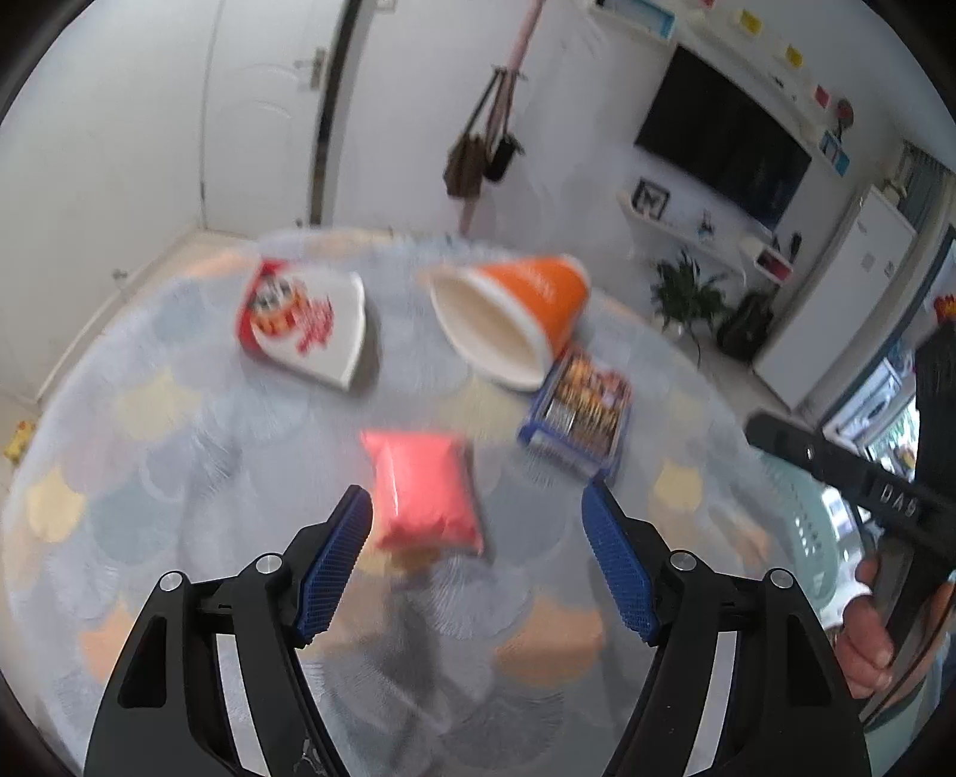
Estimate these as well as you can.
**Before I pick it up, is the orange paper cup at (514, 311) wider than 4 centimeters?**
yes

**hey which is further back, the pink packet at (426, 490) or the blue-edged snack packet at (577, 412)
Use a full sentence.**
Between the pink packet at (426, 490) and the blue-edged snack packet at (577, 412), the greater distance from the camera belongs to the blue-edged snack packet.

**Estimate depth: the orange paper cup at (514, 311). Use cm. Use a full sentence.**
The distance from the camera to the orange paper cup at (514, 311) is 20.2 centimeters.

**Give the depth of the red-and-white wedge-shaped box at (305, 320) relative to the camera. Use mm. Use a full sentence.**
The range from the camera to the red-and-white wedge-shaped box at (305, 320) is 173 millimeters.

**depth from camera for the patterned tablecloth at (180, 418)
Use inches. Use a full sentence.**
The distance from the camera to the patterned tablecloth at (180, 418) is 5.7 inches.

